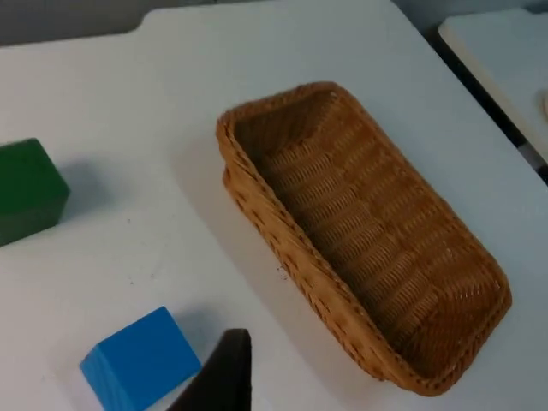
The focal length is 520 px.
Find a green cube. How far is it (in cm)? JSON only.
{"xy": [26, 193], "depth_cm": 36.0}
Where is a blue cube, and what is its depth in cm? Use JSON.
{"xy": [141, 360], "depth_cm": 33.3}
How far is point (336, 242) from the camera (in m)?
0.536
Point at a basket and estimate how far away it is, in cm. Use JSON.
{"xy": [258, 210], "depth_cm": 47.1}
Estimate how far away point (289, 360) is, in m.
0.440
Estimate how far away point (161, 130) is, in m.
0.517
